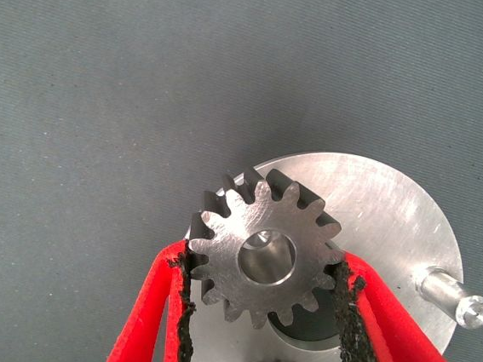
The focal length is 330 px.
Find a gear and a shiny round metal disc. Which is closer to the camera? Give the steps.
Gear: at (283, 261), depth ~ 9.0 cm
Shiny round metal disc: at (396, 227), depth ~ 14.5 cm
Depths: 9.0 < 14.5
Closer to the camera: gear
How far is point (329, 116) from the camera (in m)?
0.144
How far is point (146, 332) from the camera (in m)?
0.067
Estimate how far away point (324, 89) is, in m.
0.142
